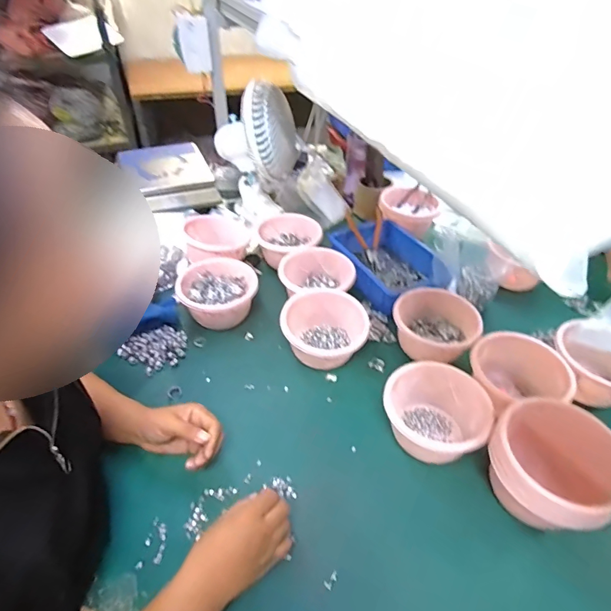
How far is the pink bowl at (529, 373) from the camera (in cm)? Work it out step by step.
Edge pixels: (472, 375), (575, 375)
Physical size ~ 16.9 cm
Size in pixels = 575 - 472 = 103 px
Focal length ~ 400 px
Distance from the camera = focal length * physical size / size in pixels = 400 * 16.9 / 103 = 65.6 cm
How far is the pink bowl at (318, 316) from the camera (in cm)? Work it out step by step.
Edge pixels: (280, 327), (370, 327)
Physical size ~ 16.3 cm
Size in pixels = 370 - 280 = 90 px
Distance from the camera = focal length * physical size / size in pixels = 400 * 16.3 / 90 = 72.4 cm
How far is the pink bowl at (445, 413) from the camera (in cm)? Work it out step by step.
Edge pixels: (384, 411), (494, 411)
Physical size ~ 16.5 cm
Size in pixels = 494 - 384 = 110 px
Distance from the camera = focal length * physical size / size in pixels = 400 * 16.5 / 110 = 60.0 cm
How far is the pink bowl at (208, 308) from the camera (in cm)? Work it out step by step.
Edge pixels: (174, 290), (258, 290)
Physical size ~ 16.8 cm
Size in pixels = 258 - 174 = 84 px
Distance from the camera = focal length * physical size / size in pixels = 400 * 16.8 / 84 = 80.0 cm
